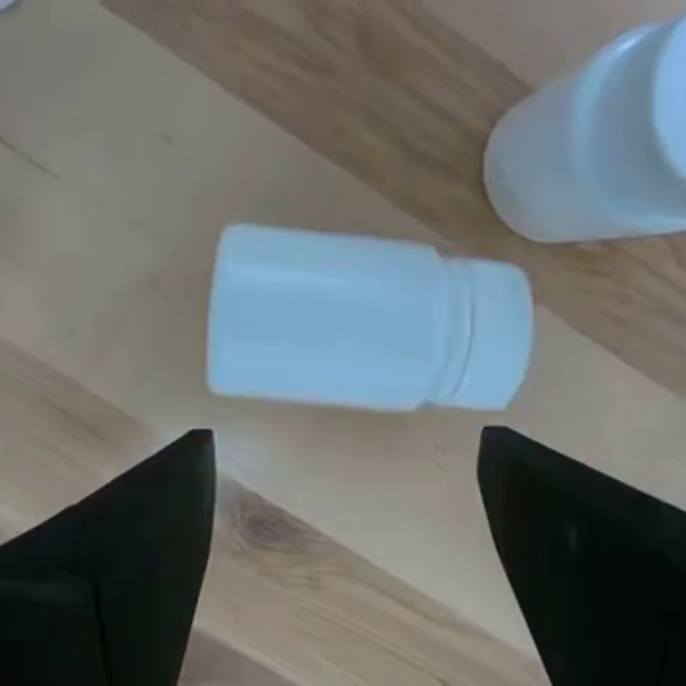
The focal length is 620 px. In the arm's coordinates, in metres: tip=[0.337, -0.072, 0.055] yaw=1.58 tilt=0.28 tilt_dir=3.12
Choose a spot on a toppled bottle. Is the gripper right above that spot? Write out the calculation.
Toppled bottle: pixel (364, 343)
Going straight down, the gripper lands at: (333, 402)
Gap right in the image: about 0.004 m
Gap up in the image: about 0.019 m
Image right, in the arm's axes = (cos(yaw), sin(yaw)) = (cos(1.58), sin(1.58)) = (-0.009, 1.000)
Image up, in the arm's axes = (-sin(yaw), cos(yaw)) = (-1.000, -0.009)
Move = gap right * image right + gap up * image up = 0.004 * (-0.009, 1.000) + 0.019 * (-1.000, -0.009) = (-0.019, 0.004) m
Goal = tip + move = (0.337, -0.072) + (-0.019, 0.004) = (0.318, -0.068) m
Distance to move = sqrt((-0.019)^2 + 0.004^2) = 0.019 m
Lined up (within 0.02 m)? 0.019 < 0.02, so yes
